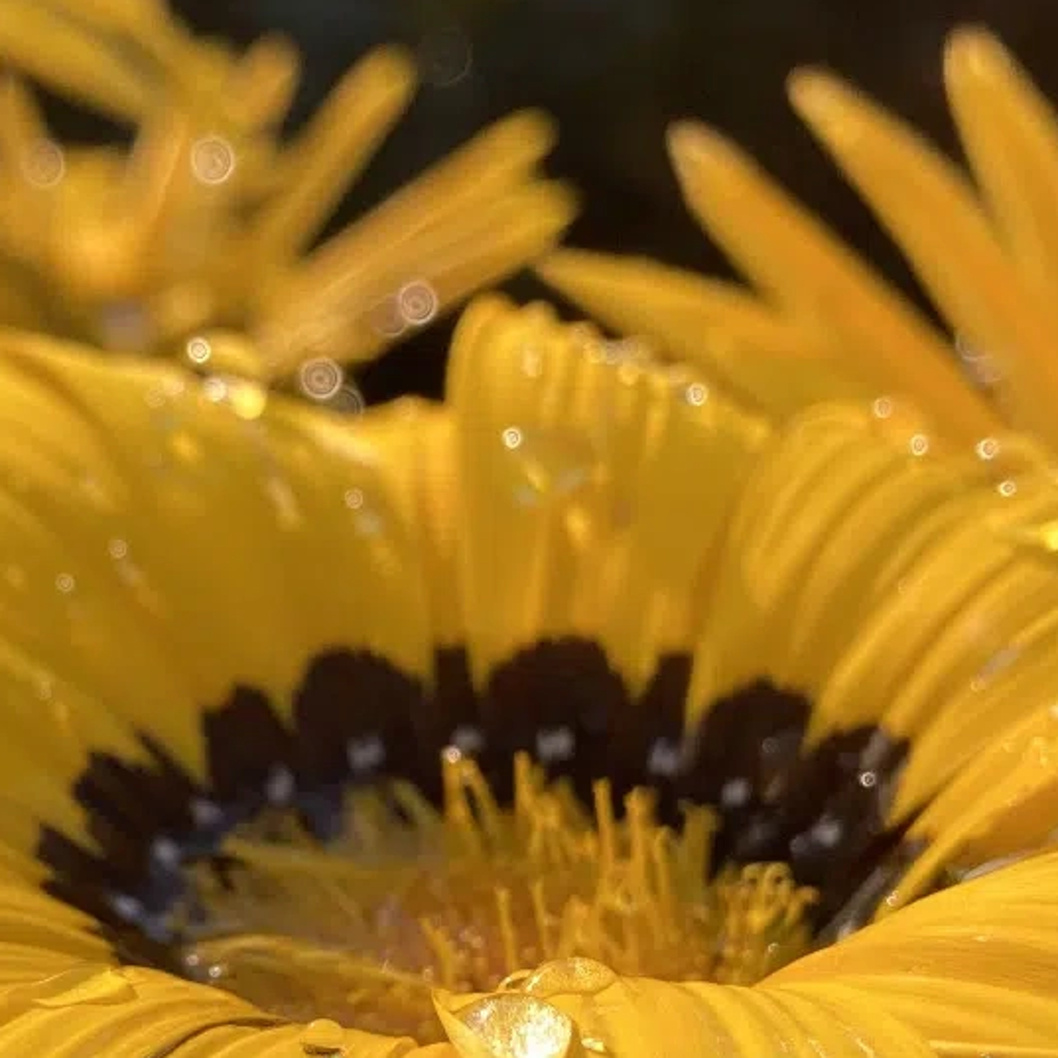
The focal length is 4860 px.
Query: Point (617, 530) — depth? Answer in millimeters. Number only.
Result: 192
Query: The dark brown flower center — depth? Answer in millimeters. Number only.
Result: 191
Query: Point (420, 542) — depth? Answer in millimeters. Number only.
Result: 193
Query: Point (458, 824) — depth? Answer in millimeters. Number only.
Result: 189
